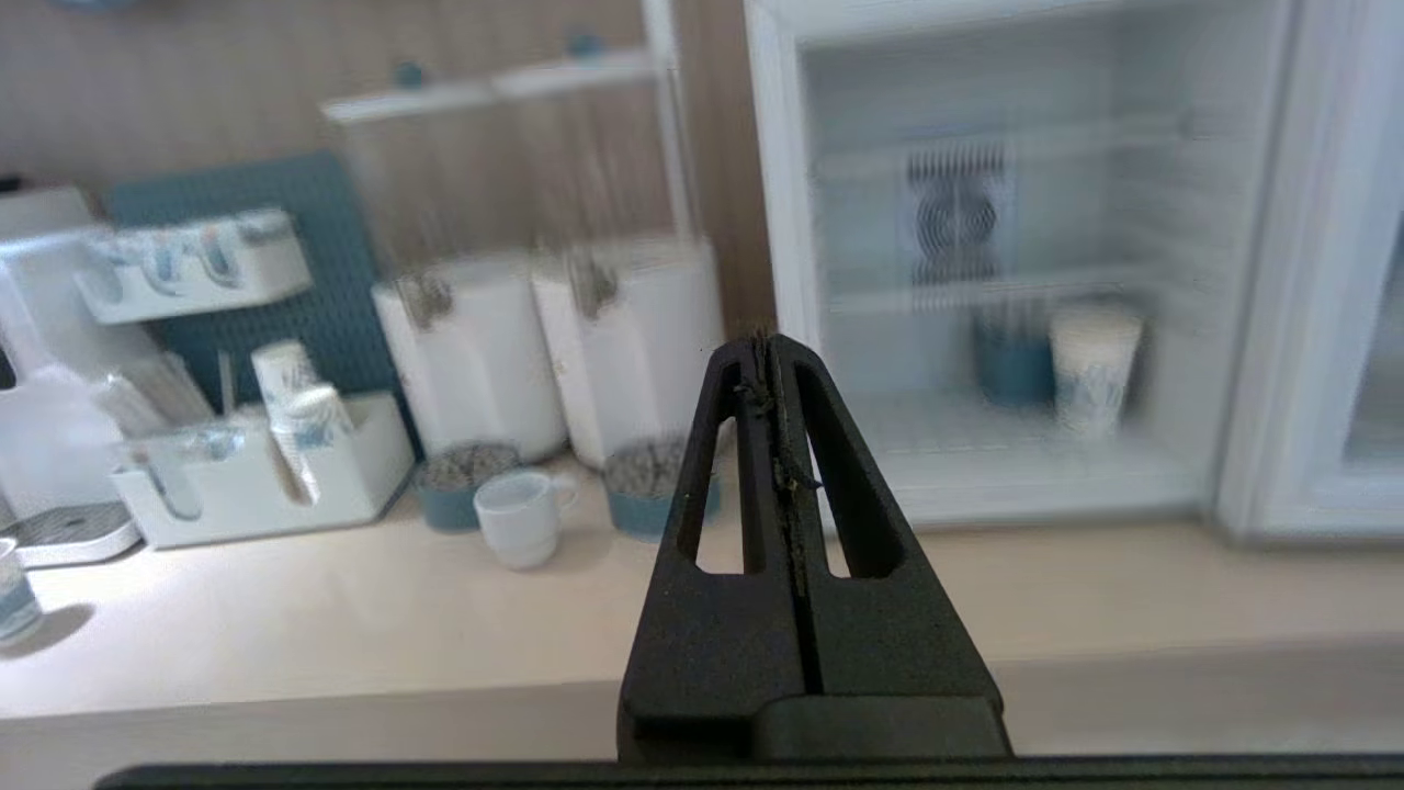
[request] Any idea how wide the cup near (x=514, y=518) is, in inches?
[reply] 3.1 in.
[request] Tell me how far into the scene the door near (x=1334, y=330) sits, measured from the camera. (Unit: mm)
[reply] 490 mm.
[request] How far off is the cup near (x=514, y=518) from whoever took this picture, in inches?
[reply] 26.2 in.
